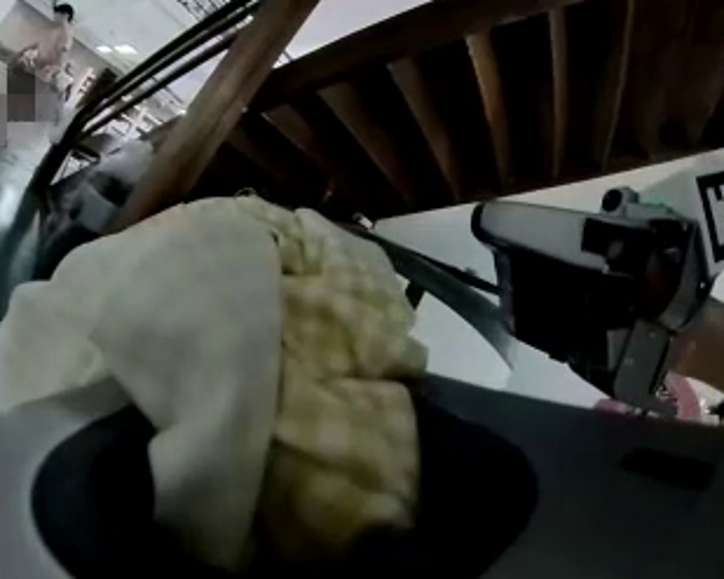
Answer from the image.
Depth estimate for the wooden staircase at 502,57, please. Use metres.
About 1.18 metres.
Depth estimate for the spot at pixel 577,188, please. Use metres.
About 1.87 metres.
Depth estimate for the spot at pixel 287,127, please. Use metres.
About 1.41 metres.
Depth estimate for the spot at pixel 272,125, please. Use metres.
About 1.36 metres.
Depth estimate for the spot at pixel 144,202, please. Use metres.
About 1.12 metres.
Depth estimate for the spot at pixel 144,186, please. Use metres.
About 1.12 metres.
Assess if the spot at pixel 92,223 is at a larger distance from the camera than the spot at pixel 481,38. Reply YES or NO.
YES.
Estimate the true distance between the spot at pixel 144,202 and the wooden staircase at 502,57. Use metres.
About 1.50 metres.
